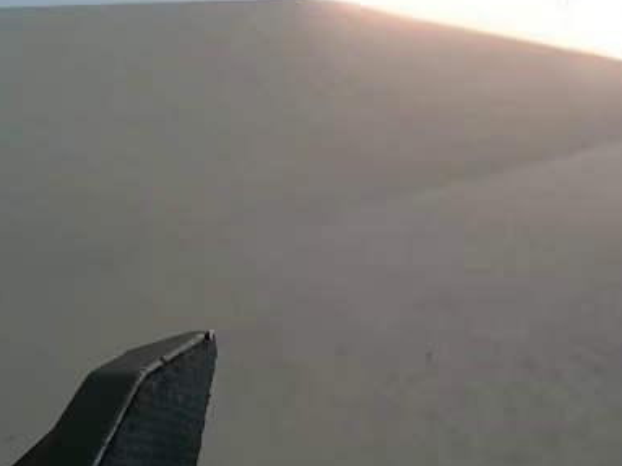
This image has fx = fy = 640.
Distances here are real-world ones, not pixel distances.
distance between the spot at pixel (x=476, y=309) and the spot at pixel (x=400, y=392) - 6.2 cm
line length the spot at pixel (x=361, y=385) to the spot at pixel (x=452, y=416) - 3.2 cm
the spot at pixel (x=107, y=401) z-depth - 7.2 cm
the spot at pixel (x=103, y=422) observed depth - 6.9 cm
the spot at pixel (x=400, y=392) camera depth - 21.4 cm
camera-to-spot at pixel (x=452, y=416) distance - 20.5 cm
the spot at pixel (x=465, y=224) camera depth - 32.0 cm
